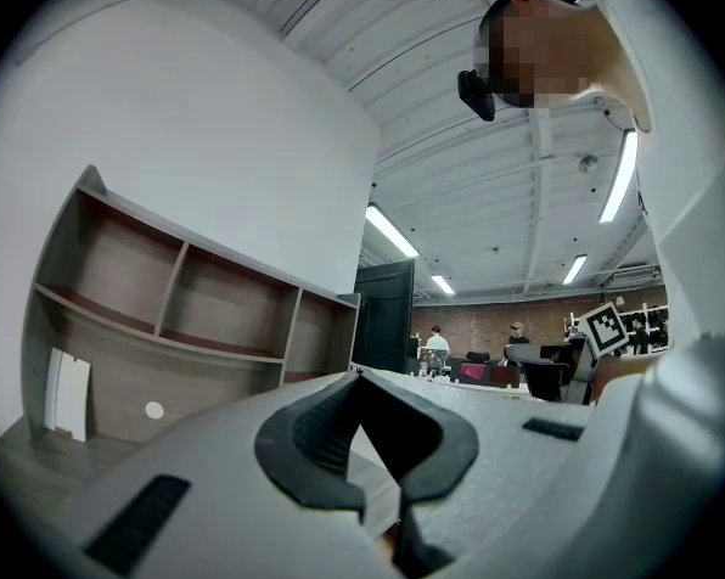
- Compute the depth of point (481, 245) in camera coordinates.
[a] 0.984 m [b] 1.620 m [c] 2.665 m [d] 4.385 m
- c
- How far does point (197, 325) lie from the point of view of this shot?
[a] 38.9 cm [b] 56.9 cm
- a
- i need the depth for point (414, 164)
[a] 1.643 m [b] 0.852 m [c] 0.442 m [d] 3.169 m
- a
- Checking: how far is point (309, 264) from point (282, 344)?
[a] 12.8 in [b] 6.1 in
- a
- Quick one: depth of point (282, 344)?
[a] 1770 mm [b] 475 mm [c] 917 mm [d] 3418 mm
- b
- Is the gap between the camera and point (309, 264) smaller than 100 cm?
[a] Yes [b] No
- a
